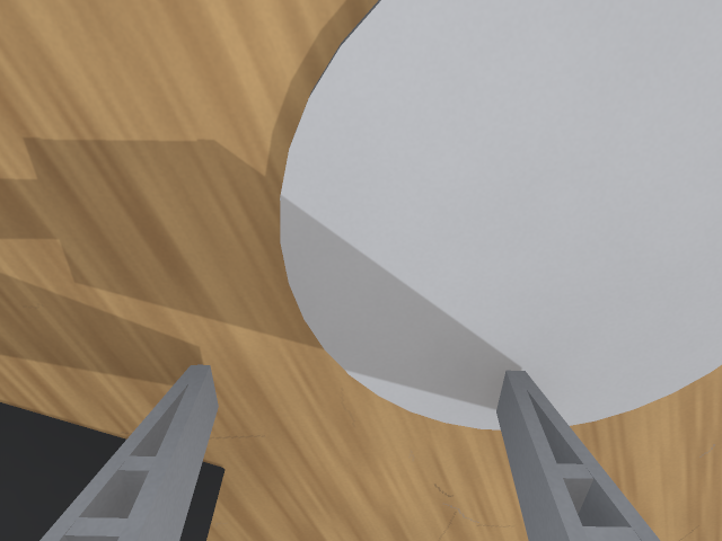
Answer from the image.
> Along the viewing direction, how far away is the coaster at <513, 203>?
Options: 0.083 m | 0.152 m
0.083 m
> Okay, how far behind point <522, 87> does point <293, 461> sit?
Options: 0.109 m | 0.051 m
0.051 m
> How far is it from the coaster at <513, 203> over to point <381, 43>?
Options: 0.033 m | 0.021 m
0.033 m
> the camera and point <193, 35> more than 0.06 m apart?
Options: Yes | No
Yes
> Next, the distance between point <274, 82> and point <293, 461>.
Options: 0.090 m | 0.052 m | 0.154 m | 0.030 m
0.090 m
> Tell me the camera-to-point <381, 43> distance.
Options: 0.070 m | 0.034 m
0.070 m
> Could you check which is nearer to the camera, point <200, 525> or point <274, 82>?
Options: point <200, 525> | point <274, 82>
point <274, 82>
